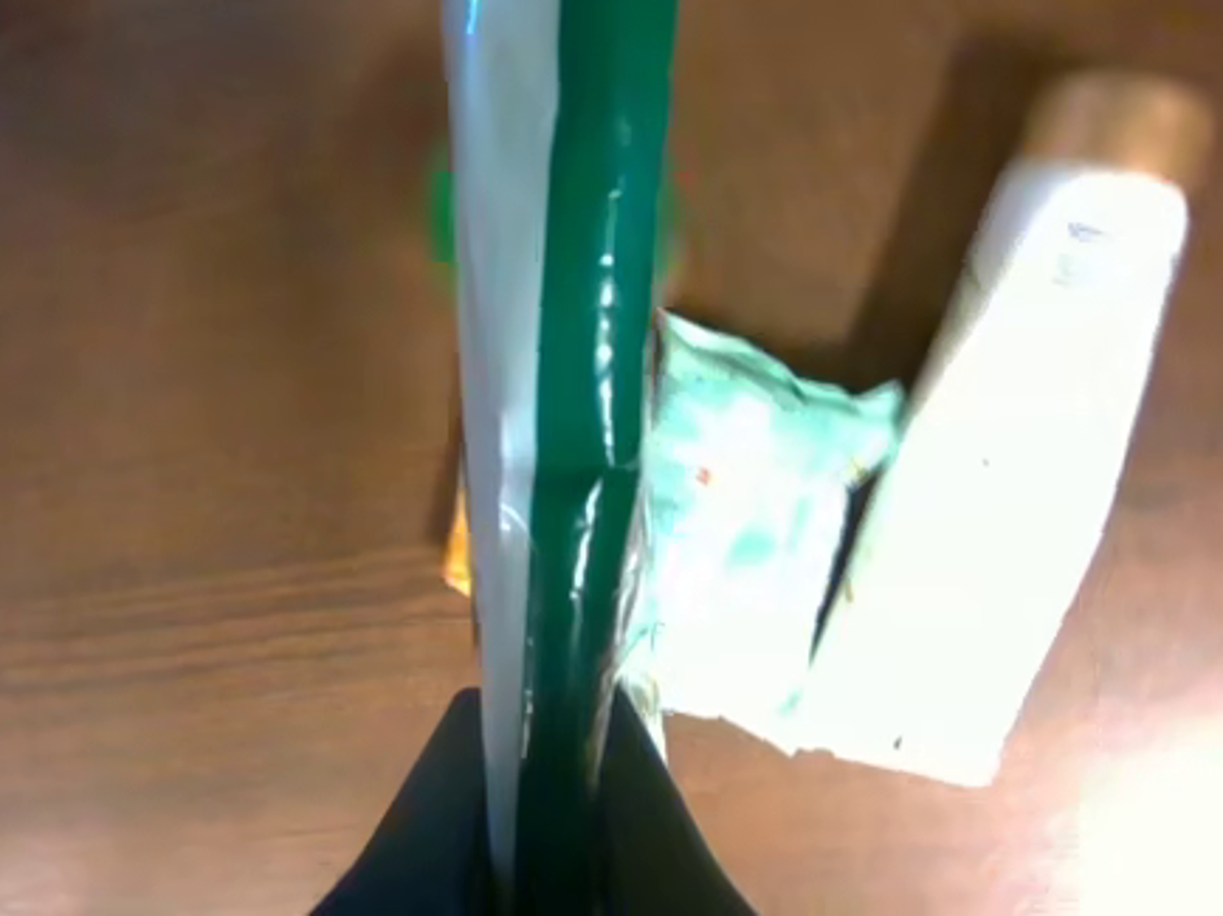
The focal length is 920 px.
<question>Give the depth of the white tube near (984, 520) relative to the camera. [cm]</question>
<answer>24.9 centimetres</answer>
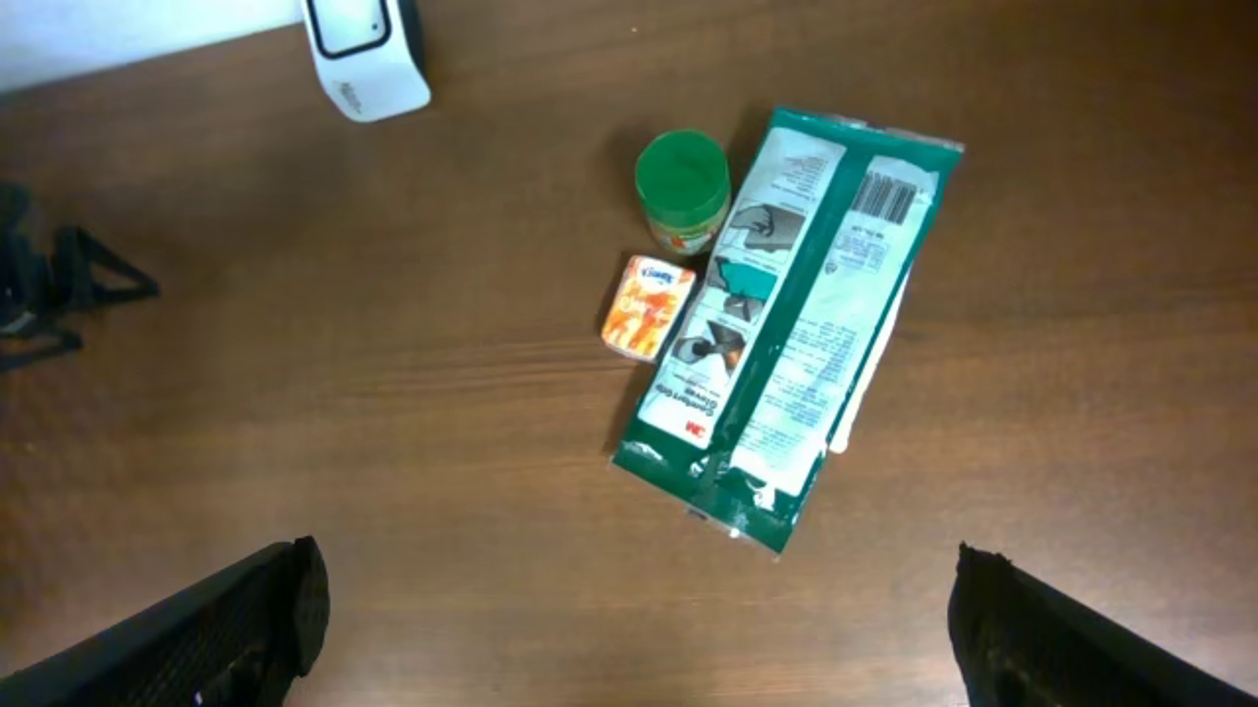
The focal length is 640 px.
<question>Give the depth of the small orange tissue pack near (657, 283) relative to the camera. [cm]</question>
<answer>49.9 centimetres</answer>
